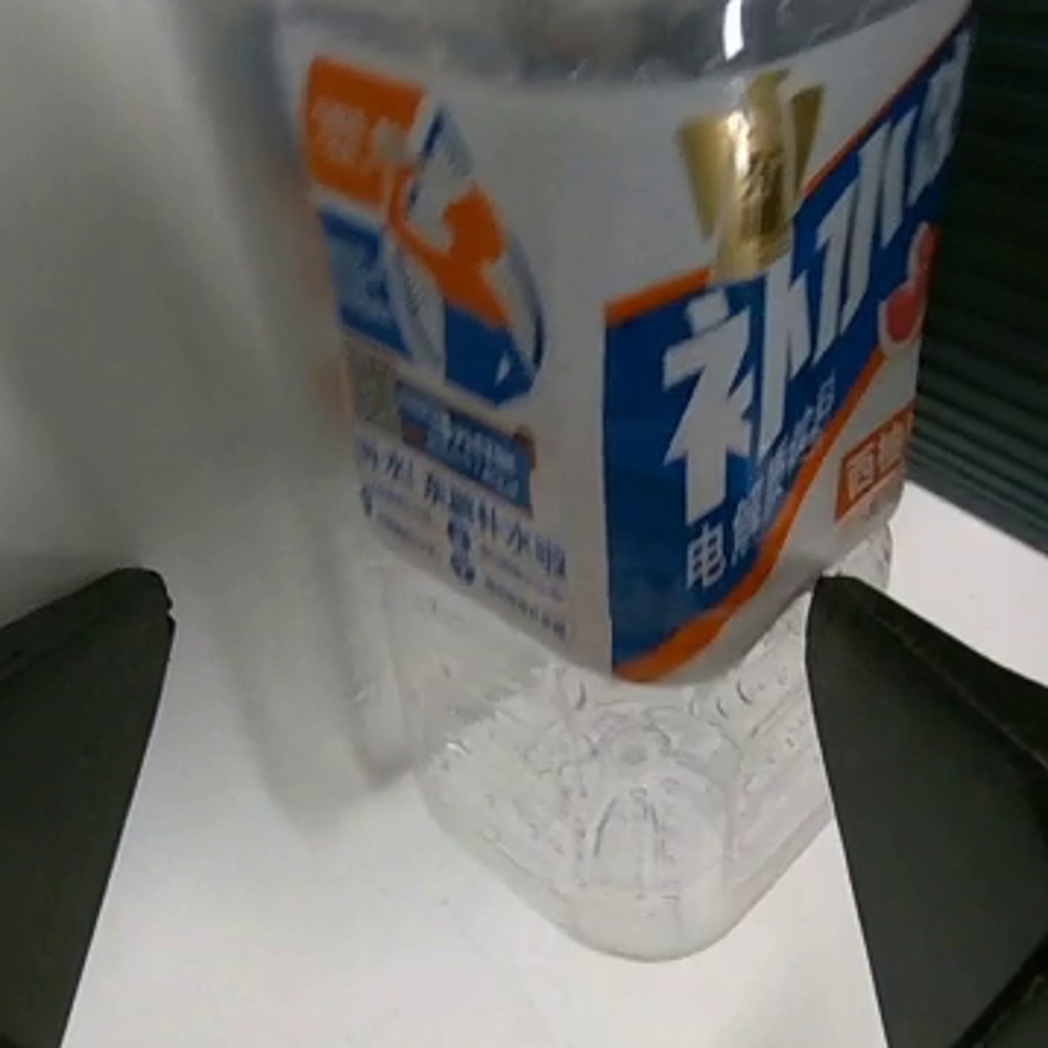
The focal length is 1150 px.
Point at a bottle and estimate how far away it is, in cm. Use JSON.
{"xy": [622, 24], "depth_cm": 10.0}
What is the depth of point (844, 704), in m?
0.129
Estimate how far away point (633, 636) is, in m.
0.127
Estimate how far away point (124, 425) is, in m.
0.138
